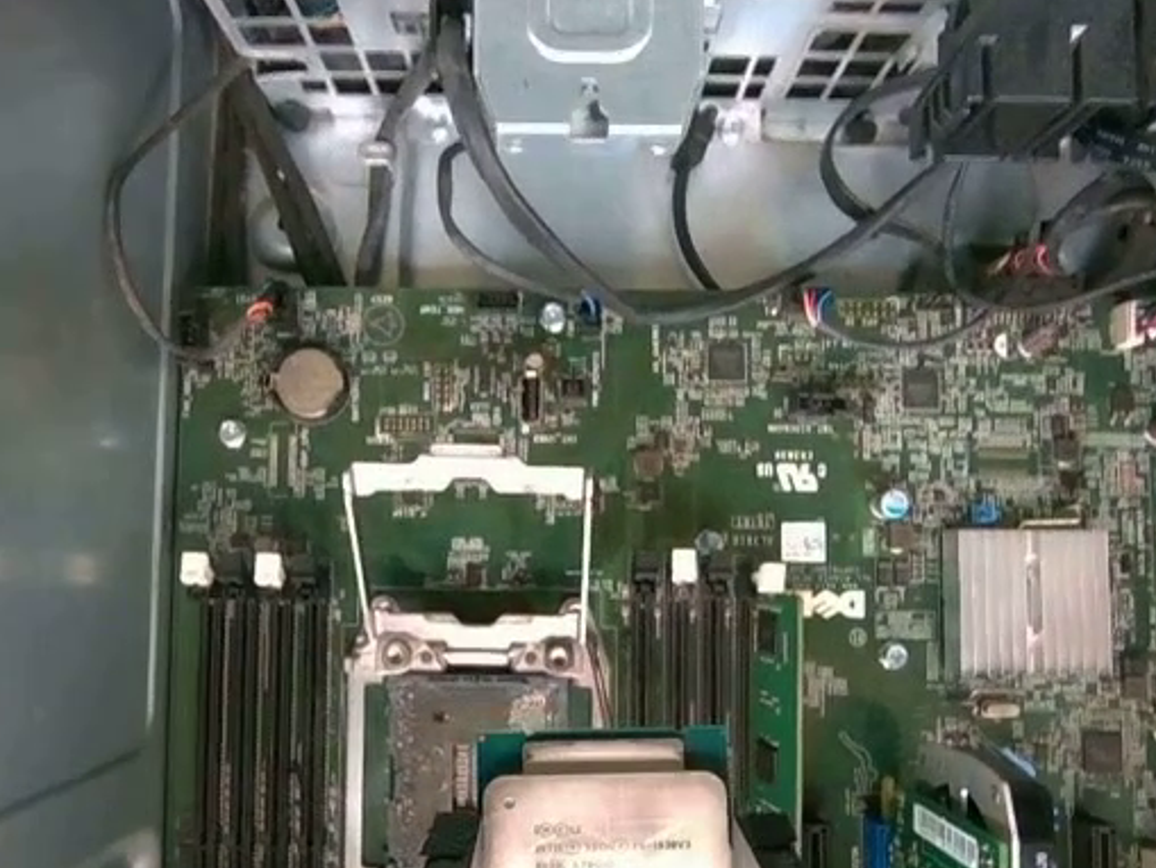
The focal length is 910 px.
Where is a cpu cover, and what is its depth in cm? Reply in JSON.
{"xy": [468, 473], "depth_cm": 25.3}
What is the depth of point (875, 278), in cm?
28.1
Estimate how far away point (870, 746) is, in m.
0.260
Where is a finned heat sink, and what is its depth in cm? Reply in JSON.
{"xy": [1036, 605], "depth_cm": 25.4}
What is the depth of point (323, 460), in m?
0.266
